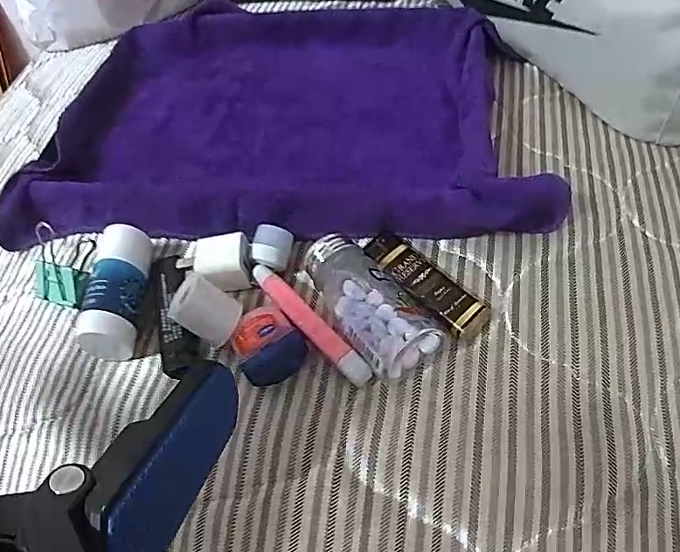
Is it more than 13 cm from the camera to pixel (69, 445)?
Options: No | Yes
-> Yes
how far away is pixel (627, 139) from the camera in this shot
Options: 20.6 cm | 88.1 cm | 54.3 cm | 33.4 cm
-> 33.4 cm
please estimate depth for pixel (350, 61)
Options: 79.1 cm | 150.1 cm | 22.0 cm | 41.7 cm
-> 41.7 cm
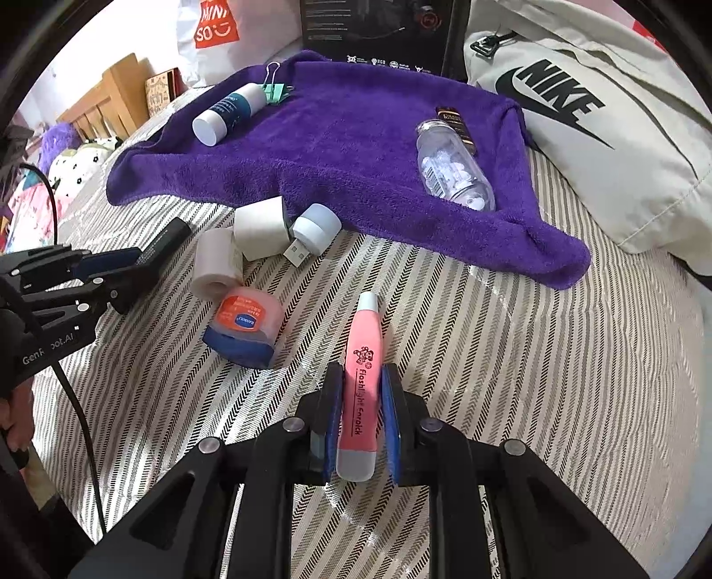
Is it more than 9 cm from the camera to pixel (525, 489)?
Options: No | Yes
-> No
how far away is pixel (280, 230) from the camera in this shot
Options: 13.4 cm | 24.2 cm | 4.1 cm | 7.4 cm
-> 13.4 cm
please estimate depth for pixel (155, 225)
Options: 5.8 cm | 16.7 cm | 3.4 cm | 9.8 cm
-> 16.7 cm
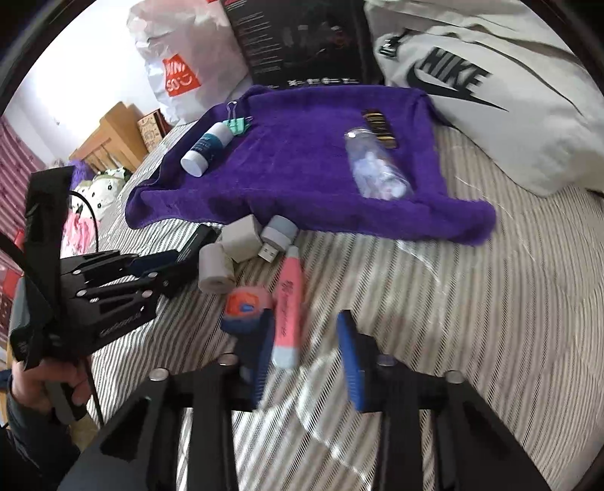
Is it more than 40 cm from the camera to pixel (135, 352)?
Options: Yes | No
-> No
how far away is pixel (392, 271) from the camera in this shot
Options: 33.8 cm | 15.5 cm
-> 15.5 cm
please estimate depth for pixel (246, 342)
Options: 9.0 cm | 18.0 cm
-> 9.0 cm
